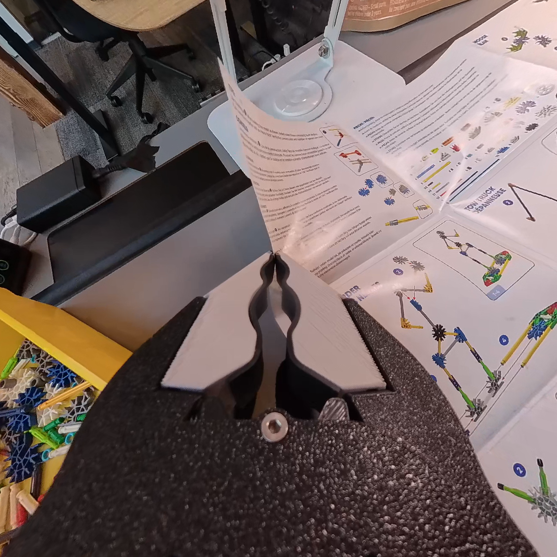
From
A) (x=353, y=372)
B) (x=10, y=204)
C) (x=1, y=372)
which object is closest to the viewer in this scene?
(x=353, y=372)

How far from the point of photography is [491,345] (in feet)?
0.588

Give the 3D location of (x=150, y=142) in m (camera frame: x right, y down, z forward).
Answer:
(-0.189, -0.201, 0.345)

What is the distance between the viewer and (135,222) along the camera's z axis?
0.297 meters

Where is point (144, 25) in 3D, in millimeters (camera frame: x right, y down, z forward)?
(-89, -168, 155)

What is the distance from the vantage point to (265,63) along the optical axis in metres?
1.480

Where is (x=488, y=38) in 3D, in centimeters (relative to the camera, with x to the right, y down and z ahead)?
(25.5, -29.1, 28.3)

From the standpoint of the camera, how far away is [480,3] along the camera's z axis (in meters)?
0.306

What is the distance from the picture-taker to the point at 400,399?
0.061m

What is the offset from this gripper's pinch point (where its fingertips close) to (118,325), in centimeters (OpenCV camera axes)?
(-17.2, 6.5, 9.8)

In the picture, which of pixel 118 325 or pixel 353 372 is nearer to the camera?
pixel 353 372

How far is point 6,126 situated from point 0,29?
4.011 ft

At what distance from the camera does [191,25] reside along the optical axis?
1.839m

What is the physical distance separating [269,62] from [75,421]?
193.3 centimetres

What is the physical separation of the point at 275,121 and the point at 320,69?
19.0 cm

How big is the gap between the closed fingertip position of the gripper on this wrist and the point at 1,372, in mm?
321

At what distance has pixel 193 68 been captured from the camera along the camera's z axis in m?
1.630

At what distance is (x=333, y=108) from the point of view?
293 millimetres

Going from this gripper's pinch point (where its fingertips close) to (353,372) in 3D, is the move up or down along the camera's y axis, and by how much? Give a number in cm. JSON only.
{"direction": "down", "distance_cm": 4.2}

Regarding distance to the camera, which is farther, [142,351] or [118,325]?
[118,325]

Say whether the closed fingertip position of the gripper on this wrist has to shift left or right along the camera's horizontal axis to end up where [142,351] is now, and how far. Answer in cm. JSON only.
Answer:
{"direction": "left", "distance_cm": 4.3}

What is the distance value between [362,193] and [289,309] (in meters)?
0.183

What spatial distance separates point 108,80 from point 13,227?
2.267 meters

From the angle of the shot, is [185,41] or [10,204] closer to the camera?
[10,204]

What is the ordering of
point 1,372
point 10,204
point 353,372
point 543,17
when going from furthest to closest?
1. point 10,204
2. point 543,17
3. point 1,372
4. point 353,372

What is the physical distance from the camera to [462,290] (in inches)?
7.68
